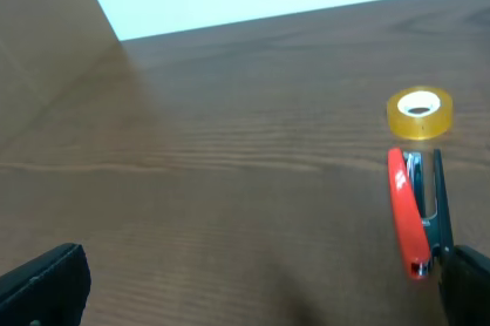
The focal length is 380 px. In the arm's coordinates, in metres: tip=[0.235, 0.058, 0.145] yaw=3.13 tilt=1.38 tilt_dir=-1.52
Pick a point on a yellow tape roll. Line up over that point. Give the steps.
Yellow tape roll: pixel (420, 113)
Spot straight below the gripper: below the picture
Error right in the picture ≈ 0.108 m
Error up in the picture ≈ 0.228 m
Picture right, in the arm's axes = (cos(yaw), sin(yaw)) = (cos(3.13), sin(3.13)) = (-1.000, 0.012)
Picture up, in the arm's axes = (-sin(yaw), cos(yaw)) = (-0.012, -1.000)
Move = error right × picture right + error up × picture up = 0.108 × (-1.000, 0.012) + 0.228 × (-0.012, -1.000) = (-0.111, -0.227) m
Target = tip + move = (0.235, 0.058) + (-0.111, -0.227) = (0.124, -0.169) m
Length of the move = √((-0.111)² + (-0.227)²) = 0.253 m
Lined up before moving (within 0.02 m)? 0.253 ≥ 0.02, so no
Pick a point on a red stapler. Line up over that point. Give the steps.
Red stapler: pixel (417, 206)
Spot straight below the gripper: below the picture
Error right in the picture ≈ 0.074 m
Error up in the picture ≈ 0.120 m
Picture right, in the arm's axes = (cos(yaw), sin(yaw)) = (cos(3.13), sin(3.13)) = (-1.000, 0.012)
Picture up, in the arm's axes = (-sin(yaw), cos(yaw)) = (-0.012, -1.000)
Move = error right × picture right + error up × picture up = 0.074 × (-1.000, 0.012) + 0.120 × (-0.012, -1.000) = (-0.075, -0.119) m
Target = tip + move = (0.235, 0.058) + (-0.075, -0.119) = (0.160, -0.061) m
Length of the move = √((-0.075)² + (-0.119)²) = 0.141 m
Lined up before moving (within 0.02 m)? 0.141 ≥ 0.02, so no
